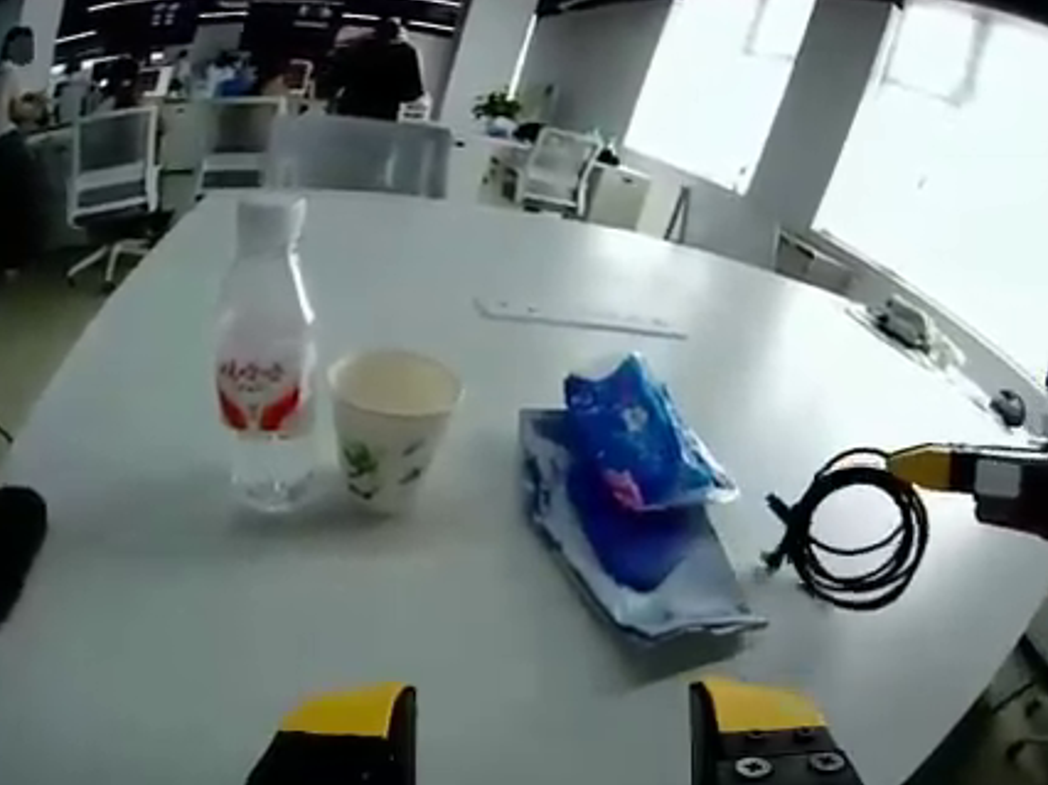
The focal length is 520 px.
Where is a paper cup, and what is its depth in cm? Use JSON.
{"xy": [394, 422], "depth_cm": 25.1}
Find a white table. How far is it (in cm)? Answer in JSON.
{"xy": [195, 638], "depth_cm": 19.8}
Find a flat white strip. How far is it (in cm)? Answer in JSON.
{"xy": [576, 318], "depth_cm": 62.3}
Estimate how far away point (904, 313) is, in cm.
143.4
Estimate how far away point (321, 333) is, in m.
0.441
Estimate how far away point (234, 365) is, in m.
0.207
